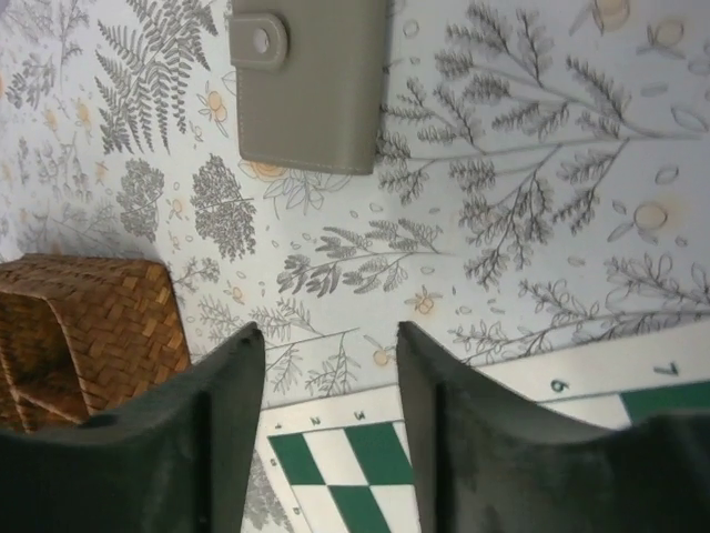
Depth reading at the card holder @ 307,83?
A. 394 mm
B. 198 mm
B. 198 mm

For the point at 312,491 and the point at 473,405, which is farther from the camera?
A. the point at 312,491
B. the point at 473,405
A. the point at 312,491

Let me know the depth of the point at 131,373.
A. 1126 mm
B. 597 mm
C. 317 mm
C. 317 mm

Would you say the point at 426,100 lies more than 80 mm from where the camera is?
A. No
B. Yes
B. Yes

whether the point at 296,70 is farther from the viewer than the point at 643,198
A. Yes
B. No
A. Yes

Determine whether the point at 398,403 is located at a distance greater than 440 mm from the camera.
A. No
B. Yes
A. No

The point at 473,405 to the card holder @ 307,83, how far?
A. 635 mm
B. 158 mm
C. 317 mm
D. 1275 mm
B. 158 mm

